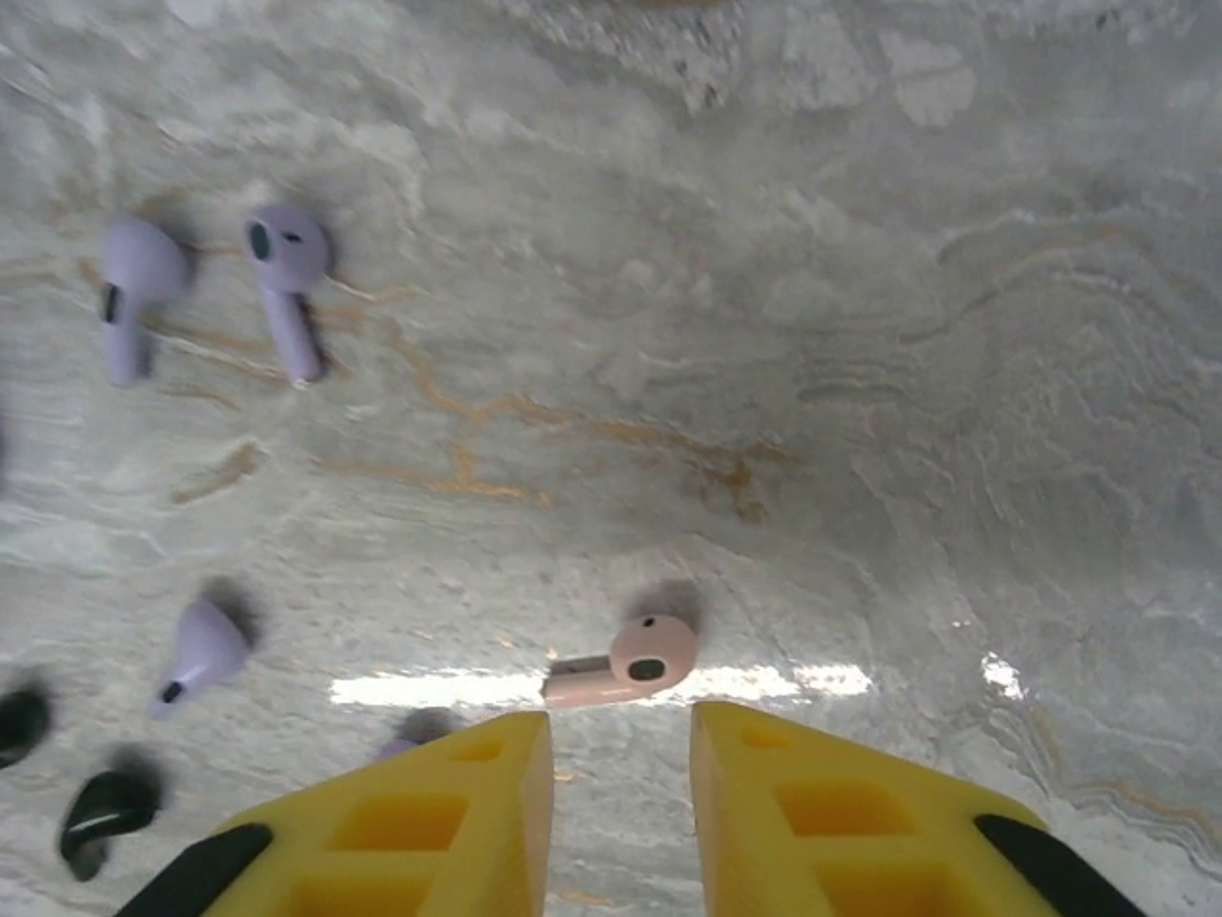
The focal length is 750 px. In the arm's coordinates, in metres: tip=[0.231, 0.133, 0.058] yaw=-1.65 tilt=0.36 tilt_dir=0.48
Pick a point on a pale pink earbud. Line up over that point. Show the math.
Pale pink earbud: pixel (652, 658)
Where the gripper would land: (661, 637)
Error right in the image ≈ -0.001 m
Error up in the image ≈ -0.003 m
Image right, in the arm's axes = (cos(yaw), sin(yaw)) = (cos(-1.65), sin(-1.65)) = (-0.079, -0.997)
Image up, in the arm's axes = (-sin(yaw), cos(yaw)) = (0.997, -0.079)
Move = error right × image right + error up × image up = -0.001 × (-0.079, -0.997) + (-0.003) × (0.997, -0.079) = (-0.003, 0.001) m
Goal = tip + move = (0.231, 0.133) + (-0.003, 0.001) = (0.228, 0.134) m
Length of the move = √((-0.003)² + 0.001²) = 0.003 m
Lined up to begin with (within 0.02 m)? 0.003 < 0.02, so yes
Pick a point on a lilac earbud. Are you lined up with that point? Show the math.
Lilac earbud: pixel (287, 243)
Where the gripper would land: (661, 637)
Error right in the image ≈ -0.063 m
Error up in the image ≈ 0.067 m
Image right, in the arm's axes = (cos(yaw), sin(yaw)) = (cos(-1.65), sin(-1.65)) = (-0.079, -0.997)
Image up, in the arm's axes = (-sin(yaw), cos(yaw)) = (0.997, -0.079)
Move = error right × image right + error up × image up = -0.063 × (-0.079, -0.997) + 0.067 × (0.997, -0.079) = (0.072, 0.058) m
Goal = tip + move = (0.231, 0.133) + (0.072, 0.058) = (0.303, 0.191) m
Length of the move = √(0.072² + 0.058²) = 0.092 m
Lined up (within 0.02 m)? 0.092 ≥ 0.02, so no
